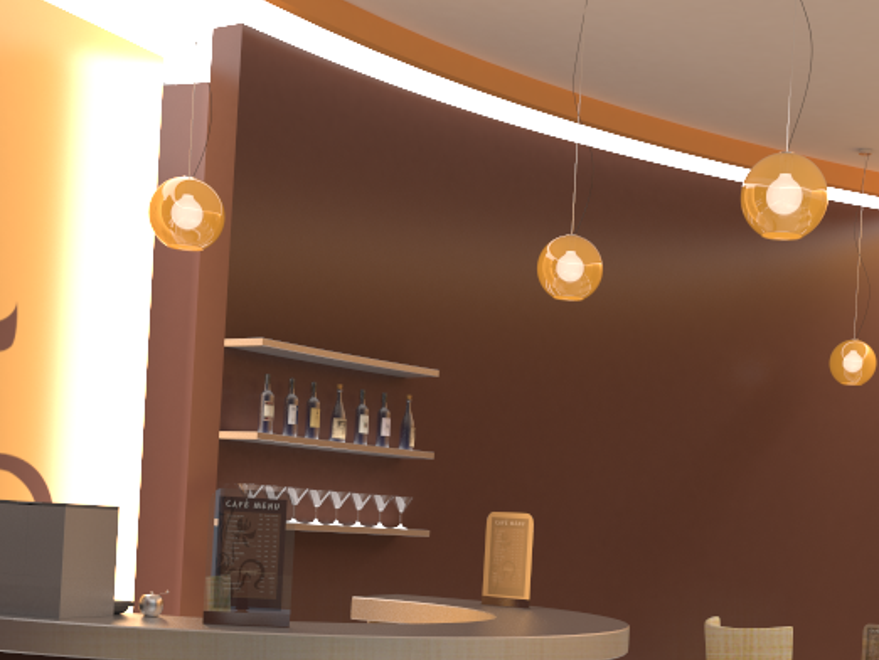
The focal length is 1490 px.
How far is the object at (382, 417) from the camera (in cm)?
795.6
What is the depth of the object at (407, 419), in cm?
809.3
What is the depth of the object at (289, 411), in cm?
741.9
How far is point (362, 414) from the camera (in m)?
7.793
